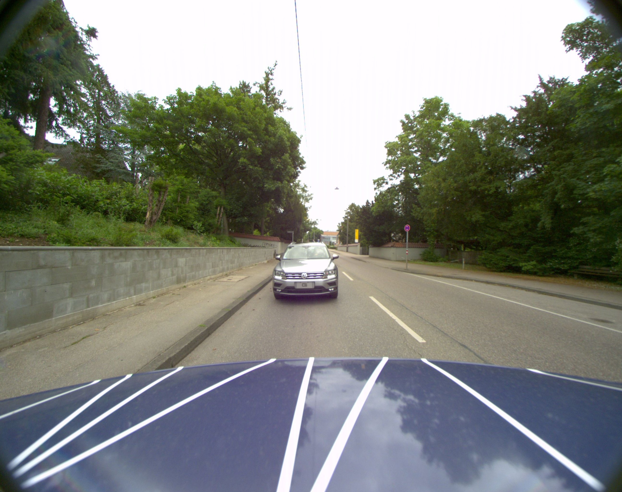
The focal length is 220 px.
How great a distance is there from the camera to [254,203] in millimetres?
19756

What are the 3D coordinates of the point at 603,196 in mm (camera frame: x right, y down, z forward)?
(9804, -1731, 7347)

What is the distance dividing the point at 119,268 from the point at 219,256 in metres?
4.75

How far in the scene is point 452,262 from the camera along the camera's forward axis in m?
22.0

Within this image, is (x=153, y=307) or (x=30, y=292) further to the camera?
(x=153, y=307)

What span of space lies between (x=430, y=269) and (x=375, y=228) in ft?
34.2

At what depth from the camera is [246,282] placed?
8889 mm

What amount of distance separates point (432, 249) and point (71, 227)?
81.9ft

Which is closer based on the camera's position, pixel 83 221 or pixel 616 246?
pixel 83 221

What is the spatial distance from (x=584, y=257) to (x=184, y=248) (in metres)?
18.3

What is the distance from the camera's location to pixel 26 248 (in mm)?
4324

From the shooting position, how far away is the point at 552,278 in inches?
446

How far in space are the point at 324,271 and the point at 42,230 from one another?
646 cm

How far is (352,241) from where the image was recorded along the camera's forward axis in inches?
2012

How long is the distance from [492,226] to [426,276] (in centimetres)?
595

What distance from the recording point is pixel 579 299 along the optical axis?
7075 millimetres

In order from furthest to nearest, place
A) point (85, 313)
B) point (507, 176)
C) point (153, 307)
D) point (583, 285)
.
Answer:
point (507, 176) > point (583, 285) > point (153, 307) > point (85, 313)

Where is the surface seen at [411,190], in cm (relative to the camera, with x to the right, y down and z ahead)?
(1025, -598, 2251)

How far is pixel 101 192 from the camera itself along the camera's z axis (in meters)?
8.18

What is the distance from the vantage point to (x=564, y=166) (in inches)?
384

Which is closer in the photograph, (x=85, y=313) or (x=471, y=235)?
(x=85, y=313)

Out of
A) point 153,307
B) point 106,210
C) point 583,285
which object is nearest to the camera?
point 153,307

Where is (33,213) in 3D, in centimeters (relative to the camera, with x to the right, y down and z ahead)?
(-757, -95, 593)
